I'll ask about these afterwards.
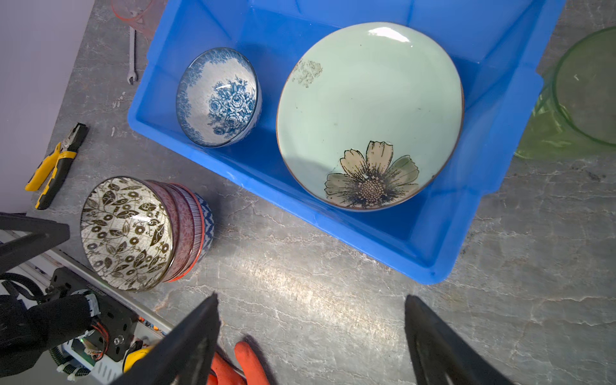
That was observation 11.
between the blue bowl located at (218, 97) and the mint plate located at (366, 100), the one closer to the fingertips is the mint plate.
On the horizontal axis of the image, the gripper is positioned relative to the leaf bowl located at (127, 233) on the right.
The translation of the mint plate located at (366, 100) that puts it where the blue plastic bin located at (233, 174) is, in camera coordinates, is 140 mm to the left, 82 mm down and 40 mm back.
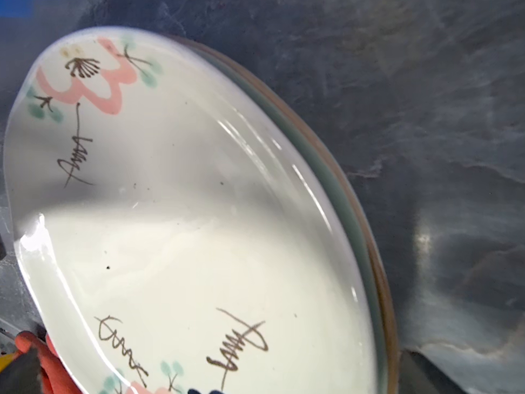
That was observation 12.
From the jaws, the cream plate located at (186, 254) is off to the left as seen in the photo.
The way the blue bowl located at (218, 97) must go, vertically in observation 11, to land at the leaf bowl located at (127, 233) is down.
